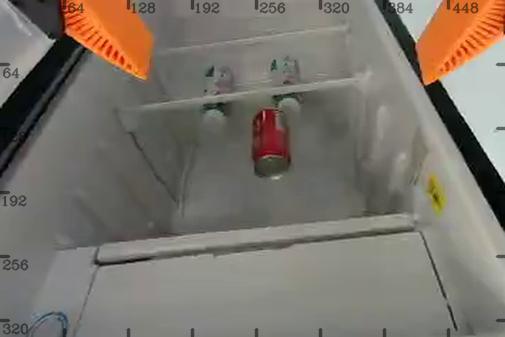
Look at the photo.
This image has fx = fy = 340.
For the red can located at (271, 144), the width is 0.056 m.
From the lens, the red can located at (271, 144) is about 0.498 m away.
